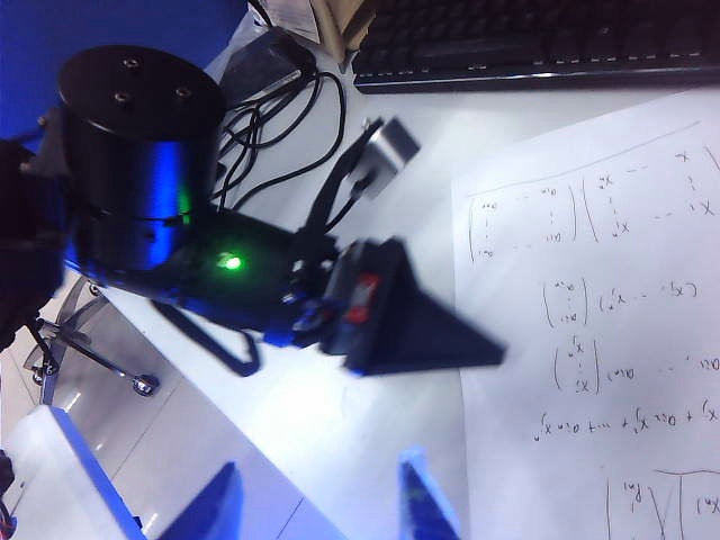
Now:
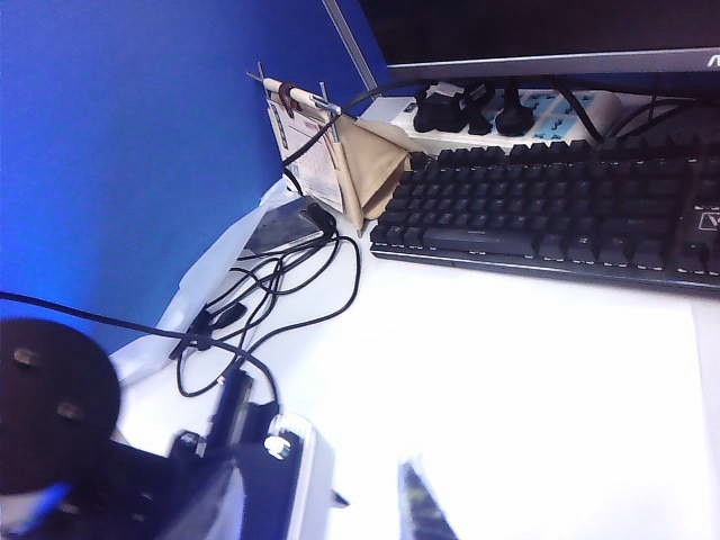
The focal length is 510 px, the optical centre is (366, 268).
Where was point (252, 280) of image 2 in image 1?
[228, 136]
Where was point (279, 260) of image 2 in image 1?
[255, 110]
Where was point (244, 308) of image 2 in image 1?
[223, 167]
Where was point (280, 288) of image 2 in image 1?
[260, 141]
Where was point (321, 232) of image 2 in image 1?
[298, 71]
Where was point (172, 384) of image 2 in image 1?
hidden
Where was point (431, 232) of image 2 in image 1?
[422, 49]
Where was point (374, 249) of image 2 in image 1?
[358, 82]
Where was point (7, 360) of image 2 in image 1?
moved
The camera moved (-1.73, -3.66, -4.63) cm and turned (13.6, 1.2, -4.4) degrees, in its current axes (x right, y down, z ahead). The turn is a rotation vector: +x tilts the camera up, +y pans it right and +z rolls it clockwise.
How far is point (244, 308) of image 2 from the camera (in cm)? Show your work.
In image 1: (223, 167)
Lens distortion: small
Without the rotation = (223, 167) rotated by (-13.6, -1.2, 4.4) degrees = (218, 278)
Disparity in y = 278 - 308 = -30 px
Pixels from centre = 278 - 268 = 10 px
Depth = (focal length × move down - pixels from centre × move ahead) / disparity = (510 × (-3.66) - 10 × (-4.63)) / (-30) = (-1866.6 - (-46.3)) / (-30) = -1820.3 / (-30) = 60.7 cm
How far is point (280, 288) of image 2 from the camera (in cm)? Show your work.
In image 1: (260, 141)
Lens distortion: small
Without the rotation = (260, 141) rotated by (-13.6, -1.2, 4.4) degrees = (258, 256)
Disparity in y = 256 - 288 = -32 px
Pixels from centre = 256 - 268 = -12 px
Depth = (focal length × move down - pixels from centre × move ahead) / disparity = (510 × (-3.66) - (-12) × (-4.63)) / (-32) = (-1866.6 - 55.56) / (-32) = -1922.16 / (-32) = 60.1 cm
